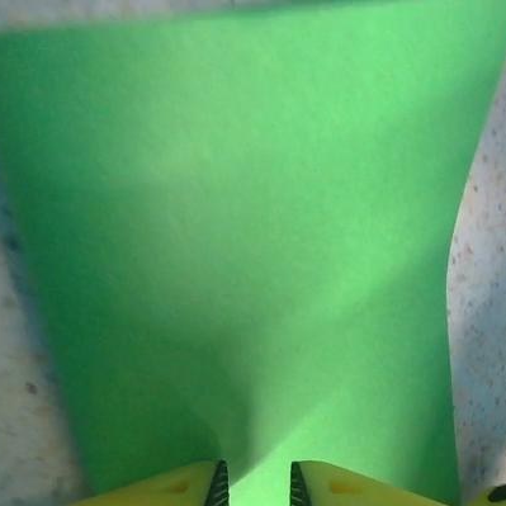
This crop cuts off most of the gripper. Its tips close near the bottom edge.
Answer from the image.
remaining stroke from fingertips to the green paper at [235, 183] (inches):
0.7
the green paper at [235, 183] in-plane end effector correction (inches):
0.2 left, 2.1 up
